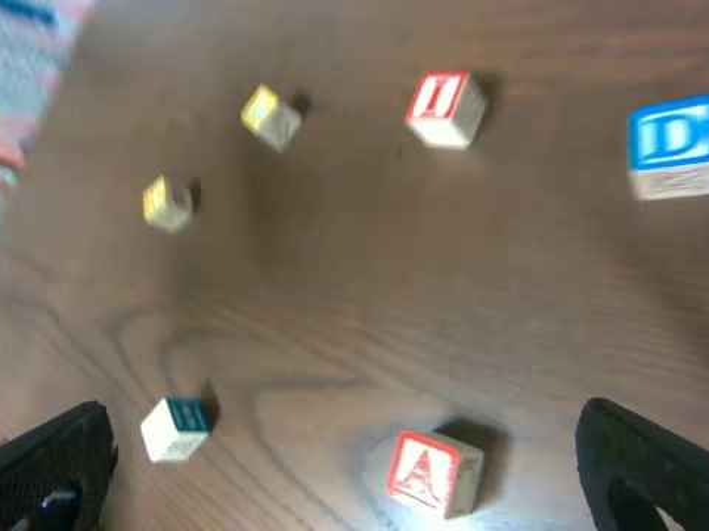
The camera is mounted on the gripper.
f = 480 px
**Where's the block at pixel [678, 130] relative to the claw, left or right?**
right

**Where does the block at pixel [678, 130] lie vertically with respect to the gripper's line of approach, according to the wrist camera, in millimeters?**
up: 41

